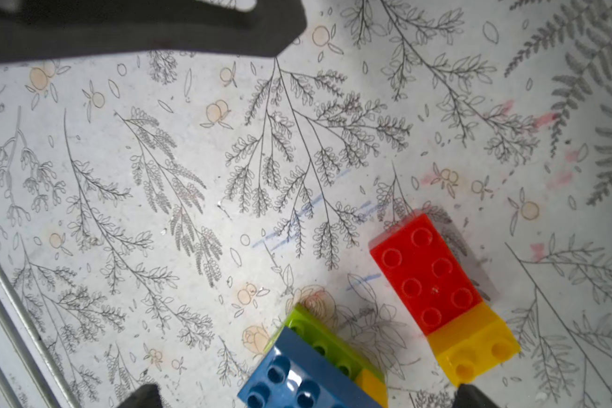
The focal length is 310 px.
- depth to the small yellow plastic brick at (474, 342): 13.2 centimeters
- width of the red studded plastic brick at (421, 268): 3.1 centimeters
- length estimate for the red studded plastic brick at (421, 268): 4.9 centimeters
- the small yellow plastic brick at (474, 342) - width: 3.1 centimeters
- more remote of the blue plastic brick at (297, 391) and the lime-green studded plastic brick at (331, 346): the lime-green studded plastic brick
